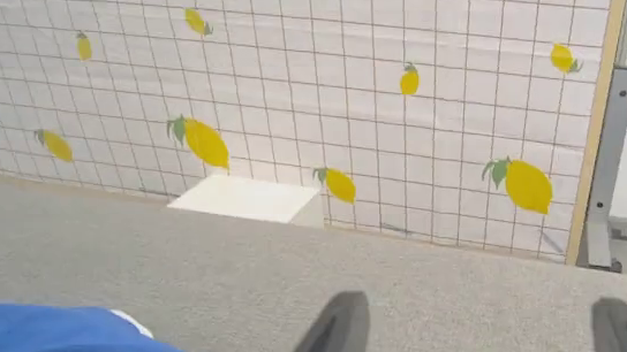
distance camera to the spot at pixel (398, 111) (inches)	36.8
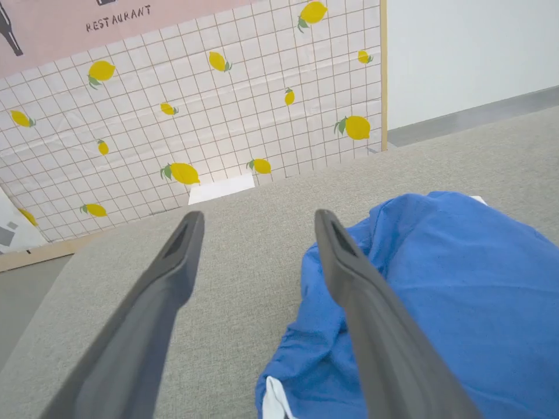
distance camera to the spot at pixel (220, 352) (inches)	9.0
